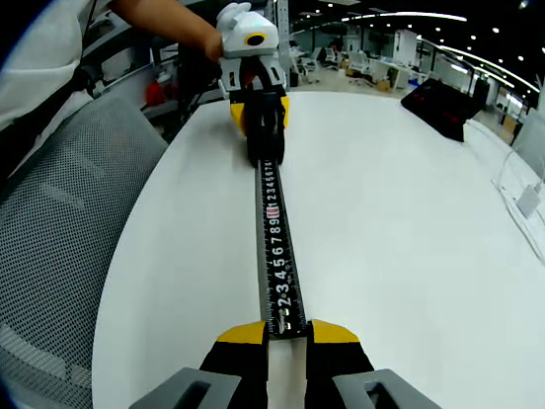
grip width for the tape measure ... 2.6 cm
